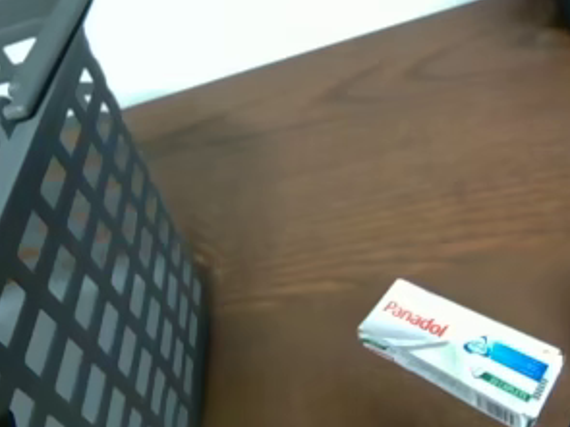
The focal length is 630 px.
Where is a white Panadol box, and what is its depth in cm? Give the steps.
Position in the image: (493, 366)
Edge pixels: (375, 308), (548, 394)
Apparent span = √((548 - 375)² + (394 - 308)²) = 193 px
Actual span ≈ 12.1 cm
Distance from the camera = focal length × actual span / apparent span = 630 × 12.1 / 193 = 39.5 cm
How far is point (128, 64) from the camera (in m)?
0.728
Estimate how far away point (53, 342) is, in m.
0.261
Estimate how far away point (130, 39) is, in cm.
70.6
